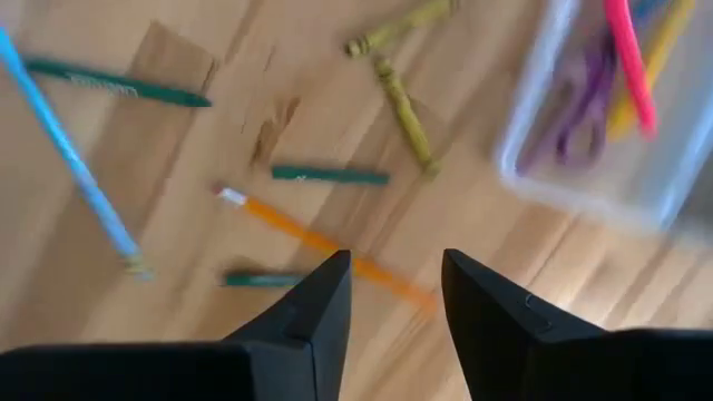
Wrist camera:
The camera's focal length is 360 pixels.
Question: left or right for the dark green crayon at column 127, row 87
Answer: left

Question: left/right distance from the fingertips to the pink pen at column 622, row 32
Give it in cm. Leave out the unit. Count right as positive.
Answer: 15.3

Question: What left/right and up/down correction puts the orange pencil at column 368, row 269 dead ahead of the jaws? Give it in cm. Leave out the unit. Use signs: + is right and up.
Answer: (-0.7, -7.8)

Question: How far from the camera would you say the orange pencil at column 368, row 269 is? Give it in cm. Leave out the unit.
Answer: 25.5

Question: Quick one: in the hand's frame, is the dark green crayon at column 127, row 87 up or down from the tool line, and how far? Give it in cm. Leave out the unit. Count up as positive.
Answer: 4.5

Question: Based on the wrist camera, what up or down move of the end effector aligns it with the pink pen at column 622, row 32? Give it in cm. Leave out the unit. Use signs: + is up.
Answer: 7.6

